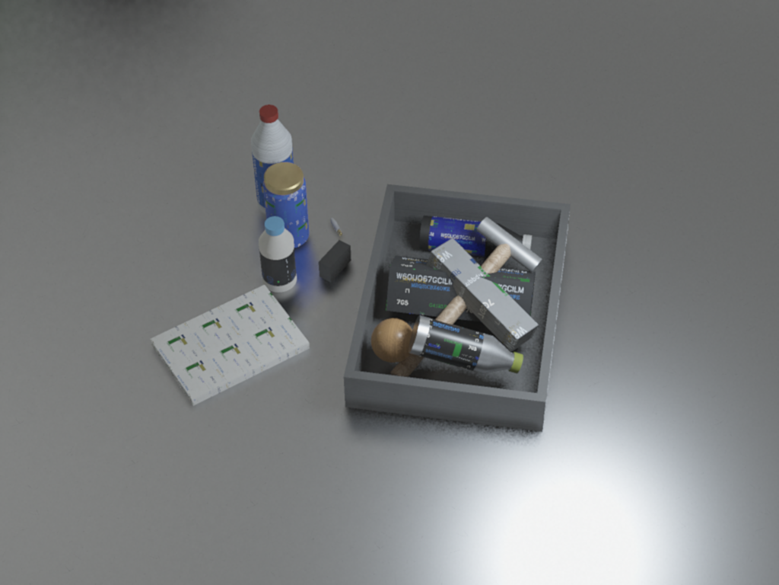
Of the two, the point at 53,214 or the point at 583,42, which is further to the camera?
the point at 583,42

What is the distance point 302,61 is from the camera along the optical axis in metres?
2.990

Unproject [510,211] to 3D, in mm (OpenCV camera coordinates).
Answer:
(197, -132, 2666)

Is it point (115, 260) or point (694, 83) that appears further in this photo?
point (694, 83)

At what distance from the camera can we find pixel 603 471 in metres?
2.406

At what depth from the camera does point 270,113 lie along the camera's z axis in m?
2.598

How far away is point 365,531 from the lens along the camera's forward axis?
2.345m

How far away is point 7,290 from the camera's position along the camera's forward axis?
2644 mm

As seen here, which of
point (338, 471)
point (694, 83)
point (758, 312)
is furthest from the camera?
point (694, 83)

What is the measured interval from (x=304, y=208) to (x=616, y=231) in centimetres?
51.7

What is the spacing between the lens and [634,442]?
2.439 meters

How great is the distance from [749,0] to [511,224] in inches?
29.91

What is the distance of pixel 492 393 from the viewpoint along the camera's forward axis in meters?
2.407

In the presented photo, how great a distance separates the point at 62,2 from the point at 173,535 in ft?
3.979

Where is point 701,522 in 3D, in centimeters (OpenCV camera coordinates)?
(44.5, 32.9, 234.8)

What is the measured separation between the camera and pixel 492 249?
8.653 feet

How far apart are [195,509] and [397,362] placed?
39.3cm
